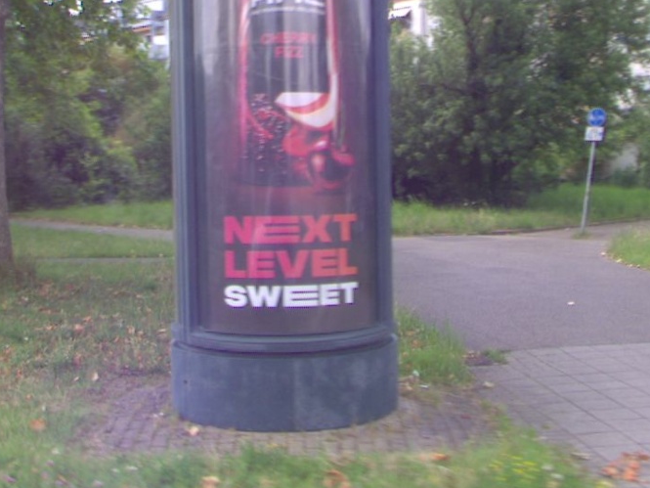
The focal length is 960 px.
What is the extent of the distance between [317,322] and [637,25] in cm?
2702

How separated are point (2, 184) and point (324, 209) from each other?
774cm

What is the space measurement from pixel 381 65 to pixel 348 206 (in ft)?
3.06

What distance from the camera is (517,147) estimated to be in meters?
27.7

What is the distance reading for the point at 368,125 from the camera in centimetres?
603

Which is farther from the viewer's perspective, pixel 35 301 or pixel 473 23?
pixel 473 23

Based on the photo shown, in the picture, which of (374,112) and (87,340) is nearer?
(374,112)

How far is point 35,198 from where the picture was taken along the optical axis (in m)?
38.9

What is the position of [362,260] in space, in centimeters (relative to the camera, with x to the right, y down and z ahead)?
(22, 9, 598)

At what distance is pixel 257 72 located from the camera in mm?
5714

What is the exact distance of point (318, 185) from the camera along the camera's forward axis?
19.1 feet

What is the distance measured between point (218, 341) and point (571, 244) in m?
16.3

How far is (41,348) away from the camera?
825cm

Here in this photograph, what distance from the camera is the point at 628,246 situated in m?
17.7

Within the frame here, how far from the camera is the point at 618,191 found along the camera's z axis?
115ft

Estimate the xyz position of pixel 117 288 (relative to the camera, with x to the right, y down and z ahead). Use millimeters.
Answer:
(-2702, 548, 12376)

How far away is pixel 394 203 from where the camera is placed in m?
6.26

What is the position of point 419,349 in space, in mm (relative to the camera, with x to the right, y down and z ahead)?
(855, 922, 8933)

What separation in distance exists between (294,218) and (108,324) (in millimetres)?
4165

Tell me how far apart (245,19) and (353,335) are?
77.3 inches

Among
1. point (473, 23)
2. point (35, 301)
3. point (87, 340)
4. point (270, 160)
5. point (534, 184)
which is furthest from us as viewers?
point (534, 184)

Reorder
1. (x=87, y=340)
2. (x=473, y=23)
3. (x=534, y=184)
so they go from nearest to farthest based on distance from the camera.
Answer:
(x=87, y=340)
(x=473, y=23)
(x=534, y=184)

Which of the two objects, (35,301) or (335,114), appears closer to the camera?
(335,114)
